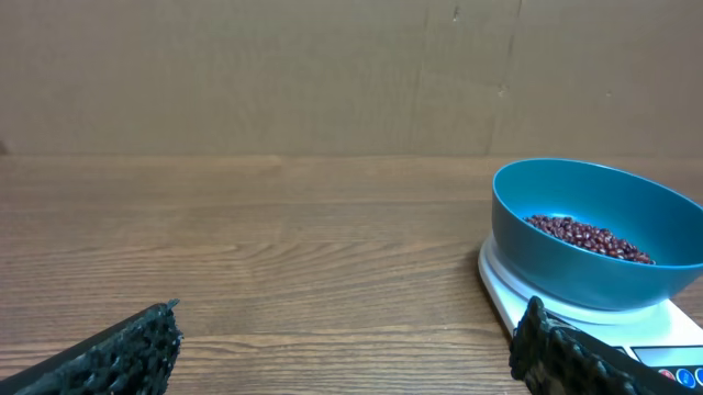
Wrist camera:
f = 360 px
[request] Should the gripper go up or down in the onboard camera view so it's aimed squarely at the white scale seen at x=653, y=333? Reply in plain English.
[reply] Move the hand down.
